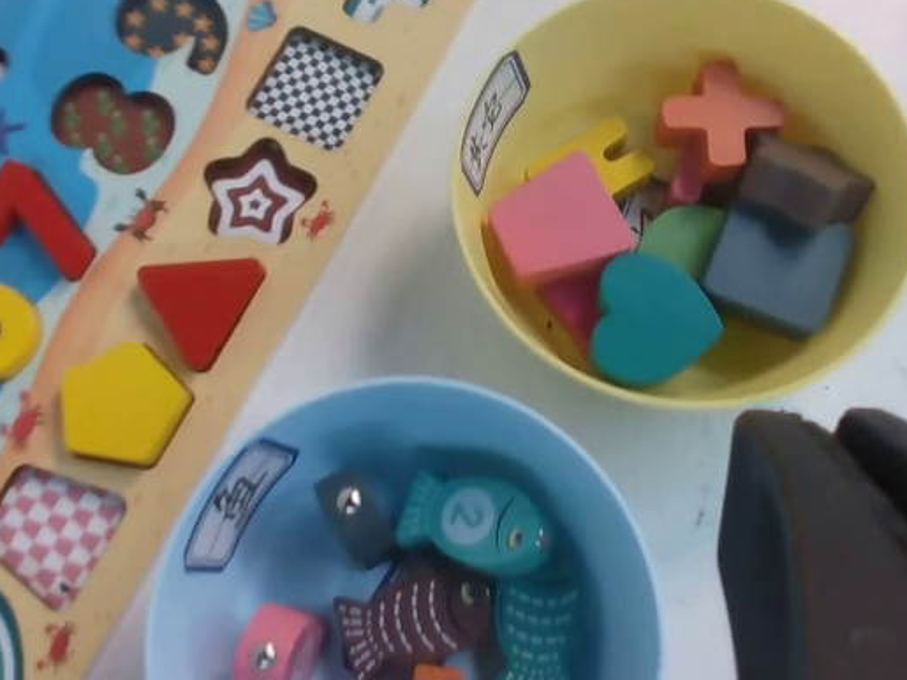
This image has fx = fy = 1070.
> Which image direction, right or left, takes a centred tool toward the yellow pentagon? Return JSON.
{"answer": "left"}
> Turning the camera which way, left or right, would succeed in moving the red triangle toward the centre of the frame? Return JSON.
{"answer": "left"}
